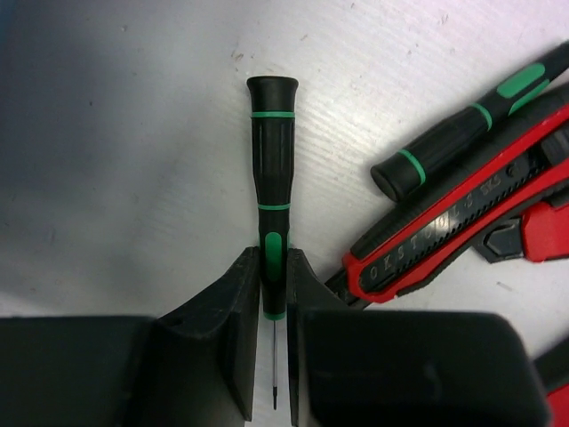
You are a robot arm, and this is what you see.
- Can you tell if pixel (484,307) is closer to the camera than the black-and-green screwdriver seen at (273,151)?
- no
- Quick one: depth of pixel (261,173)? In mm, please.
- 131 mm
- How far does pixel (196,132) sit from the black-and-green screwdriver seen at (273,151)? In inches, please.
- 1.3 in
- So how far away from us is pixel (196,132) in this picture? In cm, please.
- 13.5 cm
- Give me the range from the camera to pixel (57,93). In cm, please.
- 12.7 cm
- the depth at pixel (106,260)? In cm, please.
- 14.1 cm
